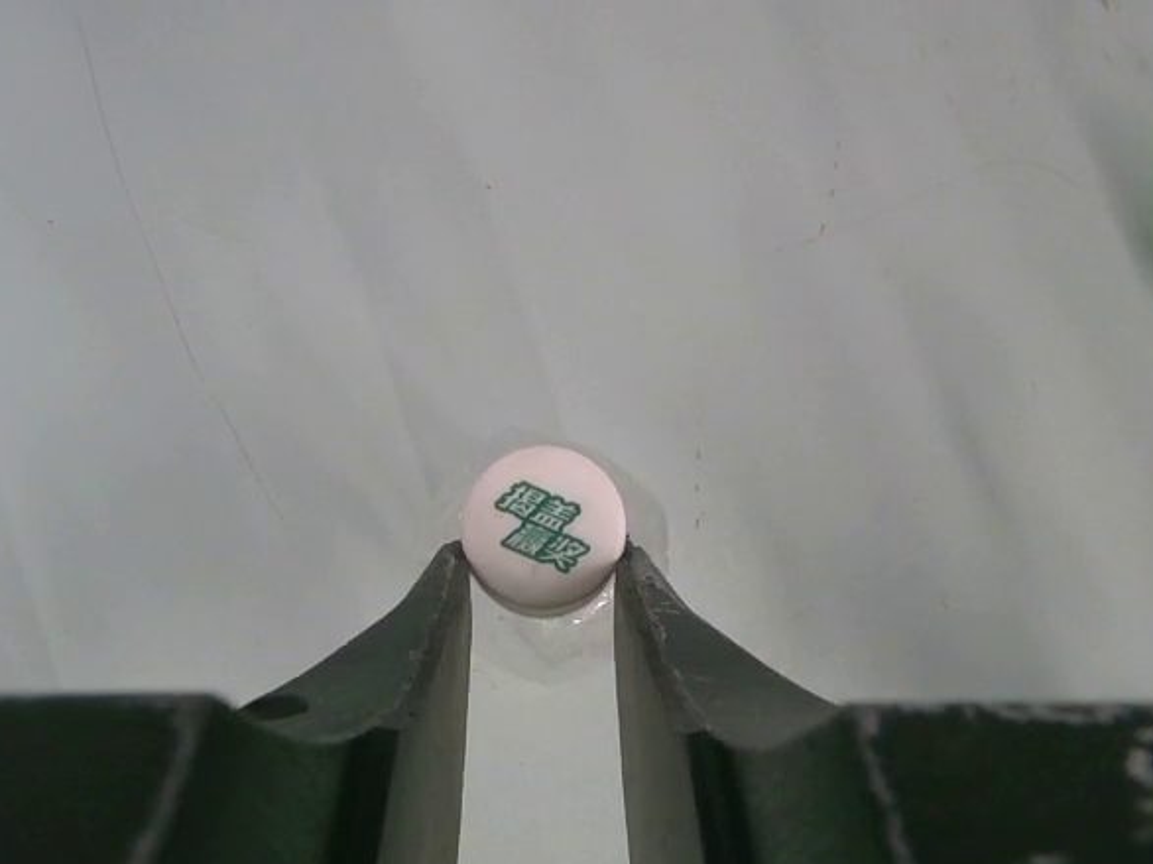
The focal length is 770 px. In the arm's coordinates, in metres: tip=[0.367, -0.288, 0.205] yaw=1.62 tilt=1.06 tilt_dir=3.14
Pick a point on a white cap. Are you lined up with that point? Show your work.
White cap: at (544, 512)
Going straight down, the gripper lands at: (548, 569)
Error right in the image ≈ -0.002 m
Error up in the image ≈ 0.009 m
Image right, in the arm's axes = (cos(yaw), sin(yaw)) = (cos(1.62), sin(1.62)) = (-0.049, 0.999)
Image up, in the arm's axes = (-sin(yaw), cos(yaw)) = (-0.999, -0.049)
Move = error right × image right + error up × image up = -0.002 × (-0.049, 0.999) + 0.009 × (-0.999, -0.049) = (-0.009, -0.002) m
Target = tip + move = (0.367, -0.288) + (-0.009, -0.002) = (0.358, -0.290) m
Distance to move = √((-0.009)² + (-0.002)²) = 0.009 m
Lined up (within 0.02 m)? 0.009 < 0.02, so yes
